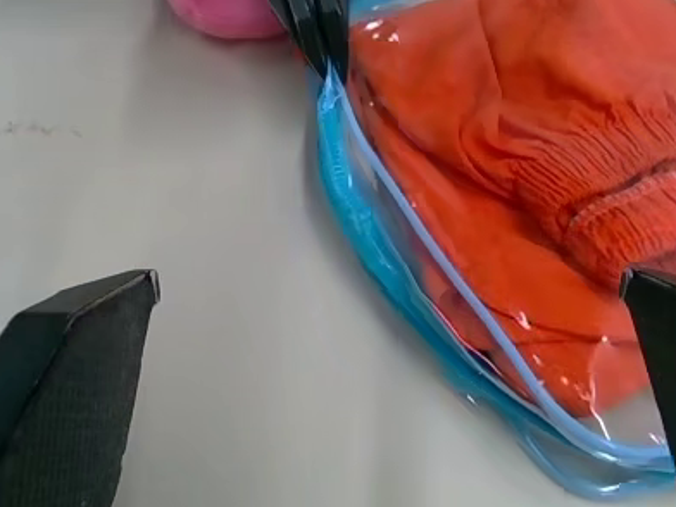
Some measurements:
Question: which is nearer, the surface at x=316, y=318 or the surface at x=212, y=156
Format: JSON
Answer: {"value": "surface at x=316, y=318"}

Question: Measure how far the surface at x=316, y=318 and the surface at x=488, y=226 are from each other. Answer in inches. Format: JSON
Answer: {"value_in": 2.8}

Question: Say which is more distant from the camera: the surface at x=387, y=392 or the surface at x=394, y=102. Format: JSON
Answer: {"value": "surface at x=394, y=102"}

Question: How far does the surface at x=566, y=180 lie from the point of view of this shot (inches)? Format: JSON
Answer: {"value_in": 9.9}

